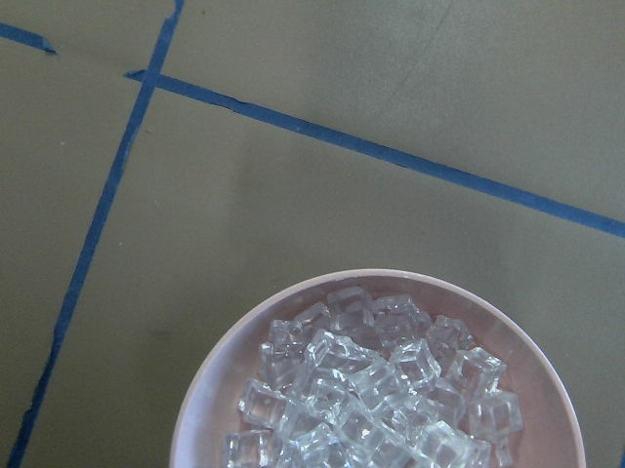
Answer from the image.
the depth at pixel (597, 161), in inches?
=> Relative to the camera, pixel (597, 161) sits at a depth of 12.6 inches.
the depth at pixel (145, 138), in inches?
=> Relative to the camera, pixel (145, 138) sits at a depth of 12.9 inches.
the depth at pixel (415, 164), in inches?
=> Relative to the camera, pixel (415, 164) sits at a depth of 12.7 inches.
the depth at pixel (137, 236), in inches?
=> Relative to the camera, pixel (137, 236) sits at a depth of 12.9 inches.
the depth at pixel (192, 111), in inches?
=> Relative to the camera, pixel (192, 111) sits at a depth of 12.9 inches.
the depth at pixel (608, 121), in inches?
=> Relative to the camera, pixel (608, 121) sits at a depth of 12.6 inches.
